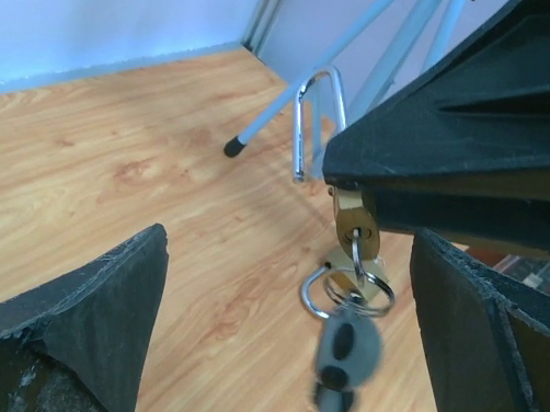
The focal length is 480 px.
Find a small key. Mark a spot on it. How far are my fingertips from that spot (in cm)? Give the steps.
Where the fingertips would meet: at (288, 238), depth ≈ 14.9 cm
Small key: at (351, 338), depth ≈ 14.3 cm
Ahead = object depth − fingertip depth = 14.3 − 14.9 = -0.6 cm
Right of the fingertips ≈ 1.9 cm
Down from the fingertips ≈ 2.9 cm
Total distance = √(ahead² + right² + down²) = √((-0.6)² + 1.9² + 2.9²) = 3.5 cm
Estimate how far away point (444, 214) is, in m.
0.161
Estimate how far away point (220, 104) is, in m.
0.662
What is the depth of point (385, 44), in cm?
73.4
